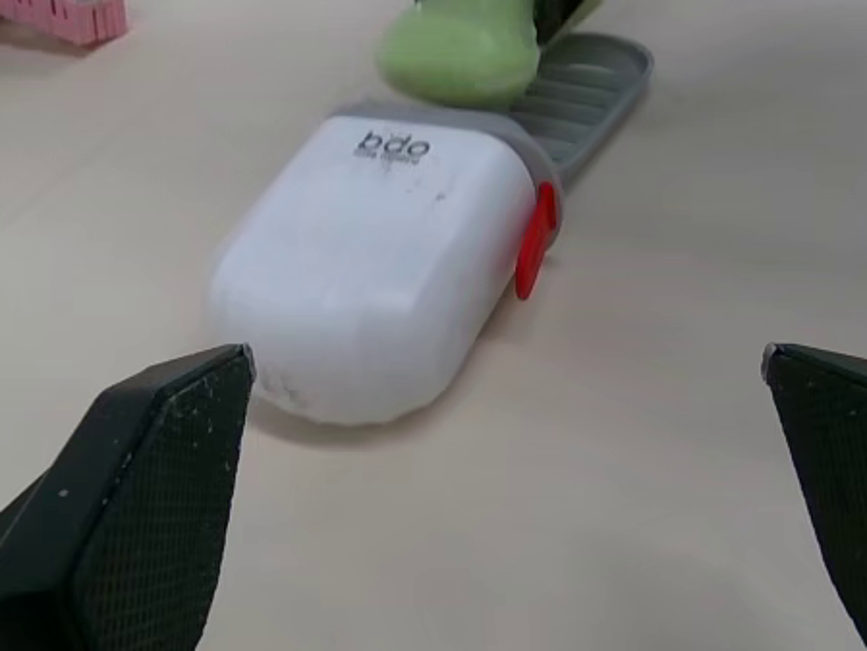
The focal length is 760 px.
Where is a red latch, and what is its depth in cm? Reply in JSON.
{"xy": [535, 240], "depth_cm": 18.8}
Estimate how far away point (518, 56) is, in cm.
21.7
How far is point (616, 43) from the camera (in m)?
0.28
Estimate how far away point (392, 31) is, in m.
0.23
